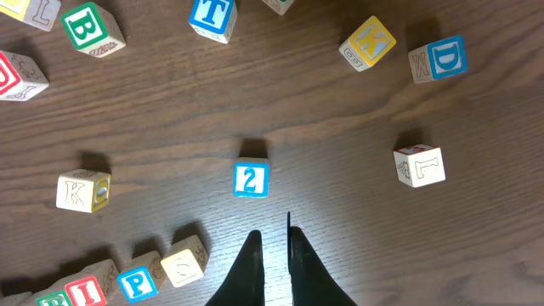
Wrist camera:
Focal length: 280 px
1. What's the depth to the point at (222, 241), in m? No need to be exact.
0.28 m
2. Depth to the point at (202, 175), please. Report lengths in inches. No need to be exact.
11 in
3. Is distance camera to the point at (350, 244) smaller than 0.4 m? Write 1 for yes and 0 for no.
1
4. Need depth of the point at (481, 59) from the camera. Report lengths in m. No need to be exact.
0.26 m
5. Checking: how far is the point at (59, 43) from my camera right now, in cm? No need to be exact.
25 cm
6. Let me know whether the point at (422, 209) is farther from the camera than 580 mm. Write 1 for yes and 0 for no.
0
